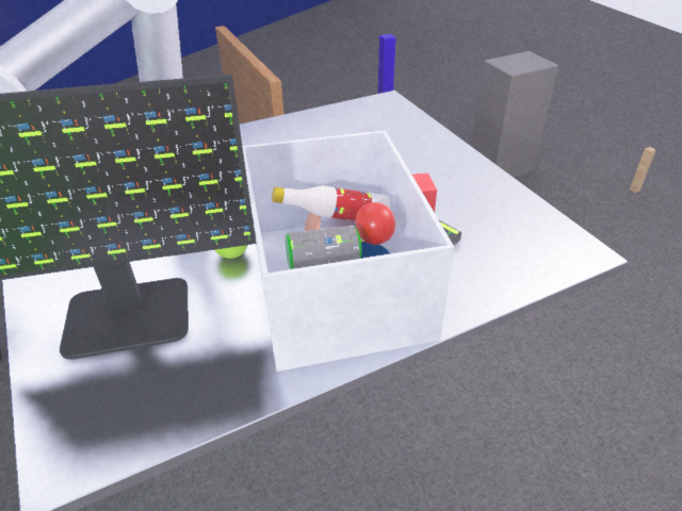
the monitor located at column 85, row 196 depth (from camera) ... 3.0 feet
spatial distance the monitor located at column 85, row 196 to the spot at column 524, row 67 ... 7.7 feet
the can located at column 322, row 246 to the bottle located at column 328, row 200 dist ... 0.6 feet
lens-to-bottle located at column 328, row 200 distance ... 3.6 feet
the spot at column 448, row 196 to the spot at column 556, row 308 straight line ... 3.8 feet
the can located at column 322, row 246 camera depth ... 3.1 feet
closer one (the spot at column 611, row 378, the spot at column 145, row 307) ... the spot at column 145, row 307
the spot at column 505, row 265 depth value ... 3.9 feet
